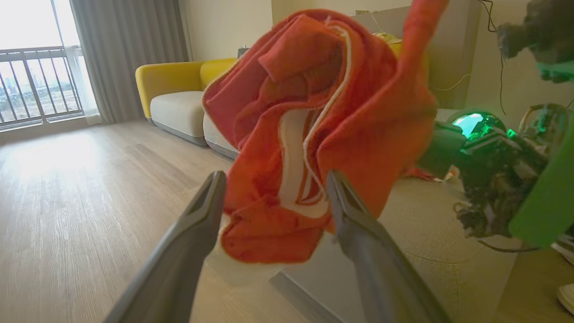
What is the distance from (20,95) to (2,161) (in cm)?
105.3

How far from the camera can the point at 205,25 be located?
9.338ft

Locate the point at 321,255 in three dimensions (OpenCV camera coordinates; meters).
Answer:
(0.069, 0.189, 0.530)

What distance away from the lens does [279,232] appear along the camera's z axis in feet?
0.51

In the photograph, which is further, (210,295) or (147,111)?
(147,111)

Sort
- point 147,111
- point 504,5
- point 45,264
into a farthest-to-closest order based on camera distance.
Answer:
point 147,111 > point 504,5 > point 45,264

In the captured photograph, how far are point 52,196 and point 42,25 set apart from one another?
2.38 m

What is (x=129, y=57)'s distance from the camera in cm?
291.2

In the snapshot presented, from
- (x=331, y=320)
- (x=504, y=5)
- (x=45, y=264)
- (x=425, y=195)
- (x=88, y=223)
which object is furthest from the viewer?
(x=504, y=5)

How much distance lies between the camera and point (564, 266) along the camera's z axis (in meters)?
0.76

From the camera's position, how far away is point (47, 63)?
102.87 inches

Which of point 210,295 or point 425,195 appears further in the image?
point 210,295

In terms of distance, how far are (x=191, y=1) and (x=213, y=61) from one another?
3.365 feet

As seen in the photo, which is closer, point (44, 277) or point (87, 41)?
point (44, 277)

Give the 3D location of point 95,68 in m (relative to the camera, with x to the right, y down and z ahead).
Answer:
(-2.152, -1.036, 2.740)

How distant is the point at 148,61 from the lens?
304.1cm

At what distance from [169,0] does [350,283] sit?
3.63 meters

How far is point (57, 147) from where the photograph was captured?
86.86 inches

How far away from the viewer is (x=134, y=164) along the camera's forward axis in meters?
1.71

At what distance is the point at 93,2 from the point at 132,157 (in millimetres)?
2031

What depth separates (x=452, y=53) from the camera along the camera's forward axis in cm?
127.9

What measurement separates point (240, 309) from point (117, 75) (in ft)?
10.50

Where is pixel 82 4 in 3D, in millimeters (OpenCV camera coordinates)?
(-2157, -1653, 2497)
